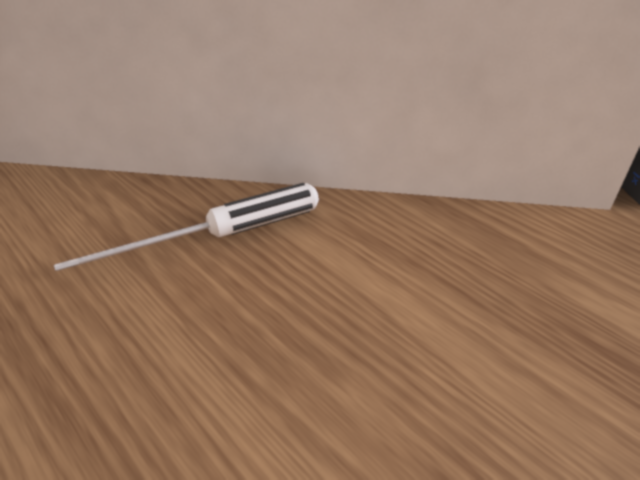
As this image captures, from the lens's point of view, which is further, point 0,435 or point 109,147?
point 109,147

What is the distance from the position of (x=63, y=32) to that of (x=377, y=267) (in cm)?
19.6

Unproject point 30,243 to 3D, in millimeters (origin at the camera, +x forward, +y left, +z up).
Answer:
(249, 145, -2)

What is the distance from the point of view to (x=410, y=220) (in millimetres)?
264

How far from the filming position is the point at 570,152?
10.01 inches

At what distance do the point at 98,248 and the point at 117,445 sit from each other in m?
0.110

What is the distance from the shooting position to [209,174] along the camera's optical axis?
0.294m

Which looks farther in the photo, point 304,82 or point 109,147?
point 109,147

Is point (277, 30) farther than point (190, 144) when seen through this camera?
No

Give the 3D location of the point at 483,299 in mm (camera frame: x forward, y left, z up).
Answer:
(220, -72, -26)

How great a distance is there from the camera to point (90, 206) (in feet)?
0.897

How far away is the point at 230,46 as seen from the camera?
24.4 centimetres

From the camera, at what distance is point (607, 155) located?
25.2 centimetres

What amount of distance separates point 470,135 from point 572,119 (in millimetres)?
48

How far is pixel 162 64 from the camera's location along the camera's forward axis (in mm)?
254

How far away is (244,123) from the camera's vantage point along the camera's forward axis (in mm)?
269

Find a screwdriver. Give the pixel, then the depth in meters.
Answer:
(231,218), 0.245 meters

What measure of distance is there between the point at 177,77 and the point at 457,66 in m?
0.140
